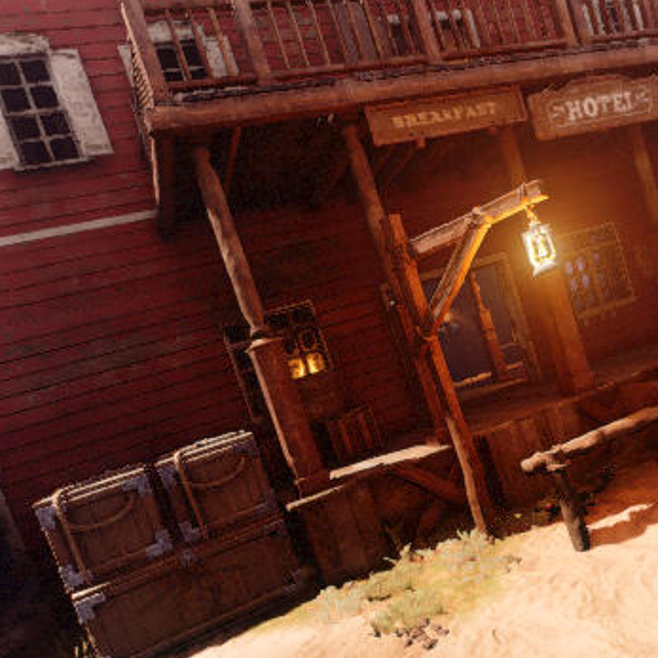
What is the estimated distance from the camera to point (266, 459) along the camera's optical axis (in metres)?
7.76

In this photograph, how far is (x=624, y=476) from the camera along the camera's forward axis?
635 cm

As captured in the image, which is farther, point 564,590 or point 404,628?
point 404,628

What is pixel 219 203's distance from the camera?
261 inches

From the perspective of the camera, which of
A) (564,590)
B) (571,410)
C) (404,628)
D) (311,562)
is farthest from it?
(571,410)

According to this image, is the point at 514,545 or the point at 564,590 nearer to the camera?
the point at 564,590

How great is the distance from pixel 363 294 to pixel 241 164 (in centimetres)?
281

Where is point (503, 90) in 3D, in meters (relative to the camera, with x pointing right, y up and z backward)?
(2.00, 2.61, -7.12)

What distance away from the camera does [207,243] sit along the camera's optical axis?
934cm

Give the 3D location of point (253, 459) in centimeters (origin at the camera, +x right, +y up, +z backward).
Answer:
(-76, -140, -638)

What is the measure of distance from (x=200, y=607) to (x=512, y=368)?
12576 mm

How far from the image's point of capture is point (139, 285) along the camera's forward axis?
9.02 metres

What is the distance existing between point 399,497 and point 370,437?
1.58 metres

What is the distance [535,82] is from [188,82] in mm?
3823

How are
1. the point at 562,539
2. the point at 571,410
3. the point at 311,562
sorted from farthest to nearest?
the point at 571,410, the point at 311,562, the point at 562,539

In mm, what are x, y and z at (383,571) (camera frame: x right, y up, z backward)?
(570, -2531, -5963)

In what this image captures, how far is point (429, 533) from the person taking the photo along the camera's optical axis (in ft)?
21.1

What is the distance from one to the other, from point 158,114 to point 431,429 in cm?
405

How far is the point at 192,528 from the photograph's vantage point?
20.1ft

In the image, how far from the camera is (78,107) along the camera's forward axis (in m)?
9.23

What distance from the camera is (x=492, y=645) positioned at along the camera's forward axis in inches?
143

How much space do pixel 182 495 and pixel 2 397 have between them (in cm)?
349
